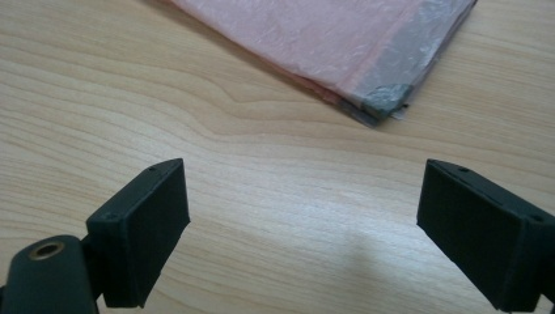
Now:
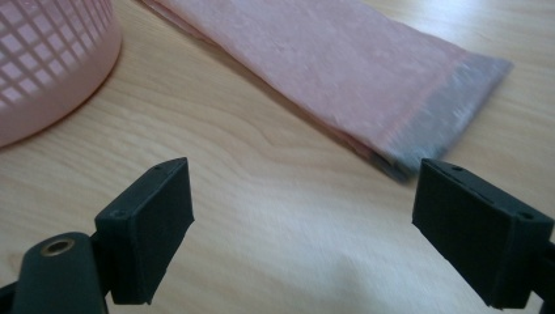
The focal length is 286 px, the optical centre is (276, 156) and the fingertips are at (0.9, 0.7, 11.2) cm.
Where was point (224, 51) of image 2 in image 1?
[176, 7]
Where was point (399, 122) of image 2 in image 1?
[365, 63]
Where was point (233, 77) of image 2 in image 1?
[189, 35]
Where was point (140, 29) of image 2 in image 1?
out of view
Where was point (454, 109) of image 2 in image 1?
[421, 44]
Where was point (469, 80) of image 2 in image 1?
[435, 14]
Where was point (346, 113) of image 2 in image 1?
[310, 59]
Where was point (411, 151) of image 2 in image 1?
[378, 91]
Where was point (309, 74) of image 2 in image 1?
[268, 22]
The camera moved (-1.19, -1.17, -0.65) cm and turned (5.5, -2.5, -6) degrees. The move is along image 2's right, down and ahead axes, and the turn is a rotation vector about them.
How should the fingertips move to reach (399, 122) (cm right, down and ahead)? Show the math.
Match in image 1: (365, 63)
Lens distortion: small
Corrected for the turn = (365, 63) rotated by (-5.5, 2.5, 6) degrees = (384, 102)
Disparity in y = 102 - 122 = -20 px
Pixels from centre = 102 - 156 = -54 px
Depth = (focal length * move down - pixels from centre * move ahead) / disparity = (286 * (-1.17) - (-54) * (-0.65)) / (-20) = (-334.62 - 35.1) / (-20) = -369.72 / (-20) = 18.5 cm
Right of the camera = (x - centre x) * depth / focal length = (399 - 276) * 18.5 / 286 = 8.0 cm
Down from the camera = (y - centre y) * depth / focal length = (122 - 156) * 18.5 / 286 = -2.2 cm
Offset = (right, down, depth) - fingertips = (8.0, -2.2, 18.5) - (0.9, 0.7, 11.2) = (7.1, -2.9, 7.3) cm
Would closing now pinch that exact spot? no
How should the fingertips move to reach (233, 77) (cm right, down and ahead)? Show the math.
Match in image 1: (189, 35)
Lens distortion: small
Corrected for the turn = (189, 35) rotated by (-5.5, 2.5, 6) degrees = (216, 60)
Disparity in x = 216 - 233 = -17 px
Pixels from centre = 216 - 276 = -60 px
Depth = (focal length * move right - pixels from centre * move ahead) / disparity = (286 * (-1.19) - (-60) * (-0.65)) / (-17) = (-340.34 - 39) / (-17) = -379.34 / (-17) = 22.3 cm
Right of the camera = (x - centre x) * depth / focal length = (233 - 276) * 22.3 / 286 = -3.4 cm
Down from the camera = (y - centre y) * depth / focal length = (77 - 156) * 22.3 / 286 = -6.2 cm
Offset = (right, down, depth) - fingertips = (-3.4, -6.2, 22.3) - (0.9, 0.7, 11.2) = (-4.3, -6.9, 11.1) cm
Would closing now pinch that exact spot? no
